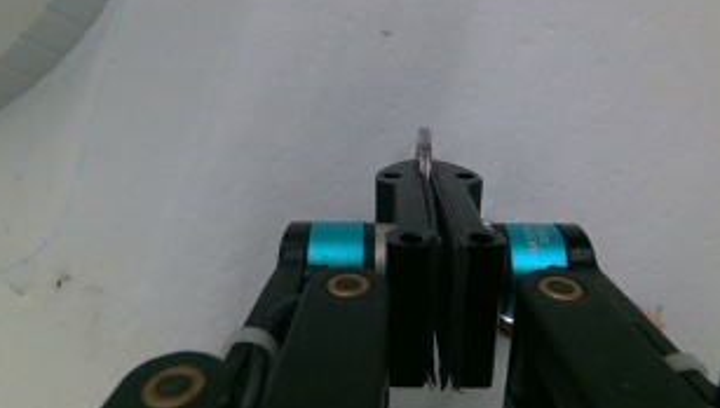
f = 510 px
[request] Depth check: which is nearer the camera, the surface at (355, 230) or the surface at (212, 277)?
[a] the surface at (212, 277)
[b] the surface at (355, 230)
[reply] [b]
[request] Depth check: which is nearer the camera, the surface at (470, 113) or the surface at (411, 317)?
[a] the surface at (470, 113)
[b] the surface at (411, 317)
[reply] [b]
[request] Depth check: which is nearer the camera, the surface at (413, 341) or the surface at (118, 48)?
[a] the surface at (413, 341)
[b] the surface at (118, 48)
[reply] [a]
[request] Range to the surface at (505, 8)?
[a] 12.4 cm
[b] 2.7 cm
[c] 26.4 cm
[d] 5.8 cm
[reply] [a]
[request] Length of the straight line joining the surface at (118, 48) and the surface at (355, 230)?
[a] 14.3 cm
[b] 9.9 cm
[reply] [b]
